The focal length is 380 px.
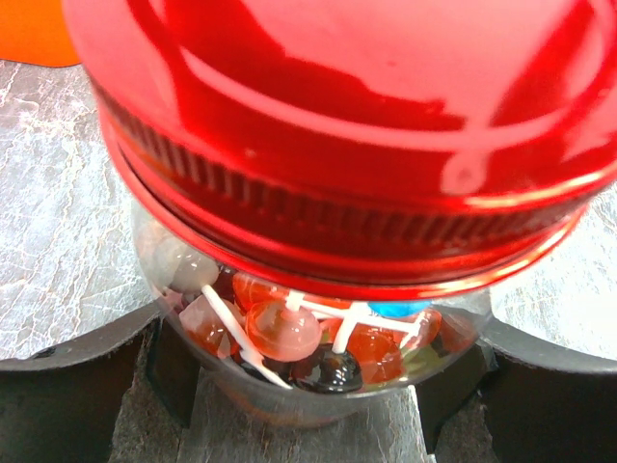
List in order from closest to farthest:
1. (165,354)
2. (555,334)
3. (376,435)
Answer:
1. (165,354)
2. (376,435)
3. (555,334)

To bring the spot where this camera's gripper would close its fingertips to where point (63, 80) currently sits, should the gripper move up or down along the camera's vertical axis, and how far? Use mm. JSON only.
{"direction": "up", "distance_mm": 103}

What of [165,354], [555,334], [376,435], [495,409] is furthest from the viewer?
[555,334]

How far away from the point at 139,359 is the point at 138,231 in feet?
0.31

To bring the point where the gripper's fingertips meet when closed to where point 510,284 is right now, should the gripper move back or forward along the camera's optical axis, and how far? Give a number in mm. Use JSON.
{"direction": "forward", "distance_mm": 23}

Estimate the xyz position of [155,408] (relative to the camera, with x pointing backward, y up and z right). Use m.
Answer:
(-0.086, -0.040, -0.036)

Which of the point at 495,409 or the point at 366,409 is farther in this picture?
the point at 366,409

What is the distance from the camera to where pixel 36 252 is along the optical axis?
15.7cm

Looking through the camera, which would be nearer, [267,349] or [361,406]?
[267,349]

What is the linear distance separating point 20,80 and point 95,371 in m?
0.22

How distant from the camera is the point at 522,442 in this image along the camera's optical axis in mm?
65

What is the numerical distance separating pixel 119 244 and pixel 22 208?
4.8 cm

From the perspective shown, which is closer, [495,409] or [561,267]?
[495,409]

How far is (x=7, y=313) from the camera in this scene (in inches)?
5.64

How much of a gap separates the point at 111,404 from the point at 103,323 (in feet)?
0.29

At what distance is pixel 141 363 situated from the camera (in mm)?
79

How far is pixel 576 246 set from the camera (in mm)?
187

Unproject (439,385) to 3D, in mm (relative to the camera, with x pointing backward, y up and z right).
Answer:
(-102, -42, 34)

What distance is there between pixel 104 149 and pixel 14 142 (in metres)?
0.04

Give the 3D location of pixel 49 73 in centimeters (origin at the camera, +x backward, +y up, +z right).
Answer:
(-21.0, 8.9, -14.8)

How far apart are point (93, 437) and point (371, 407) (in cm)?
10.0

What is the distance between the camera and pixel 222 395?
0.449ft

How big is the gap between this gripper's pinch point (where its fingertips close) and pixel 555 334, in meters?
0.11

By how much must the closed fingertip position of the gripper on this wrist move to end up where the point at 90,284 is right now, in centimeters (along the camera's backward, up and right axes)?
(-0.3, -0.2, -8.9)

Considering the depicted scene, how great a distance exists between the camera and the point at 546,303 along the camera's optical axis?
0.555 feet

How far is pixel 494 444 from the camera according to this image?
7.3 centimetres

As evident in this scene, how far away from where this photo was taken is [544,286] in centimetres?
17.3
